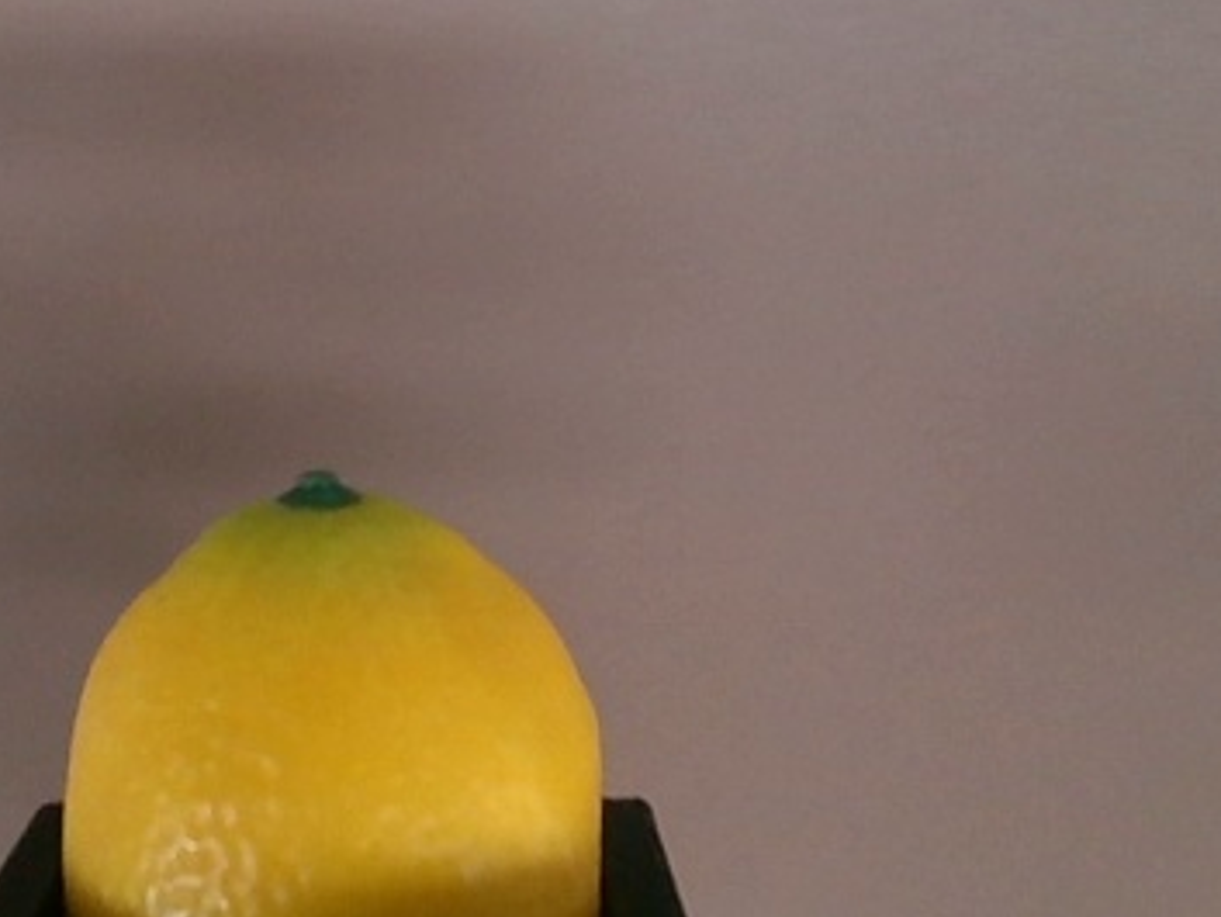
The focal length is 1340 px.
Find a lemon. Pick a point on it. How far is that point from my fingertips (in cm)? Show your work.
Where the fingertips would meet: pixel (342, 859), depth ~ 16.4 cm
Lemon: pixel (333, 818), depth ~ 12.8 cm
Ahead = object depth - fingertip depth = 12.8 - 16.4 = -3.6 cm
Right of the fingertips ~ 0.2 cm
Down from the fingertips ~ -1.7 cm
Total distance = sqrt(ahead**2 + right**2 + down**2) = sqrt((-3.6)**2 + 0.2**2 + (-1.7)**2) = 4.0 cm
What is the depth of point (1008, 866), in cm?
43.2
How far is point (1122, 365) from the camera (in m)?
0.379
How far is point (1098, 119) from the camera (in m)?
0.359
